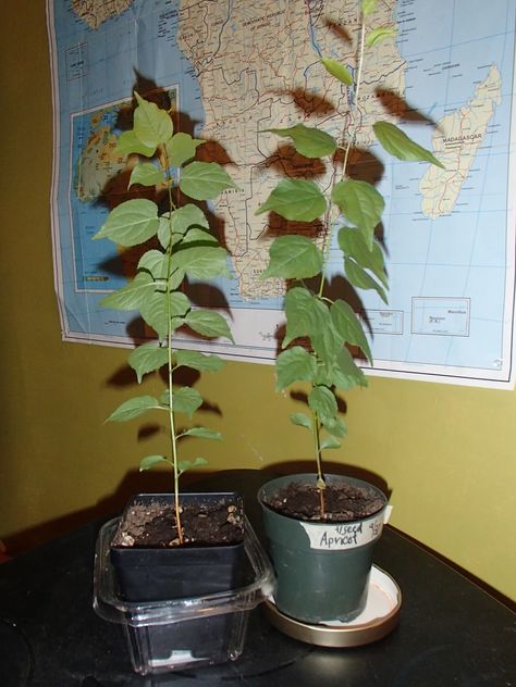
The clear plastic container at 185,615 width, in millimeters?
129 millimeters.
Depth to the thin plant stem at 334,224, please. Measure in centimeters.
67.6 centimeters.
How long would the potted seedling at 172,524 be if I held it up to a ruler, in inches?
16.3 inches.
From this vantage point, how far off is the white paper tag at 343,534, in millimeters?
637 millimeters.
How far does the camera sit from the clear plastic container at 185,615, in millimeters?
627 millimeters.
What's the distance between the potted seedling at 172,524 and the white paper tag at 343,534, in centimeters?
13.3 centimeters.
